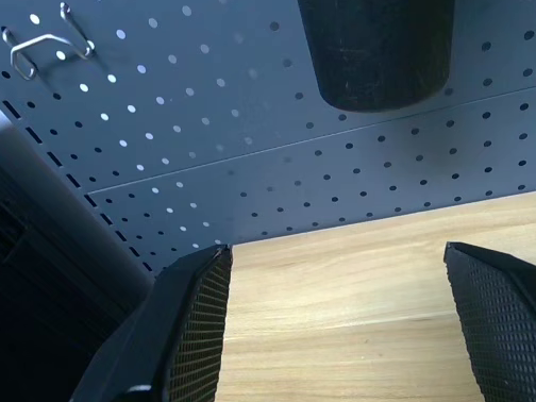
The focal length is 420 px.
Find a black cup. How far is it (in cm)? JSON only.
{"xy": [375, 23], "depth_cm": 17.0}
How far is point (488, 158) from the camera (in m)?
0.325
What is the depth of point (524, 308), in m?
0.071
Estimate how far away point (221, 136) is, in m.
0.340
